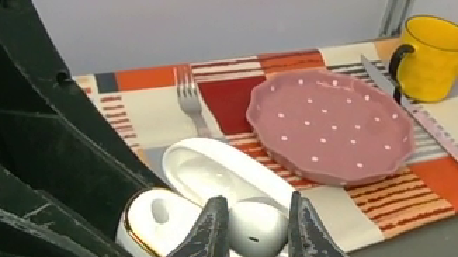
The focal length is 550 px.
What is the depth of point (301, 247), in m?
0.107
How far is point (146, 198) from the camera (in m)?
0.166
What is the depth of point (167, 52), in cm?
71.8
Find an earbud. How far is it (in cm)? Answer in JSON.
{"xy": [257, 226], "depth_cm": 12.1}
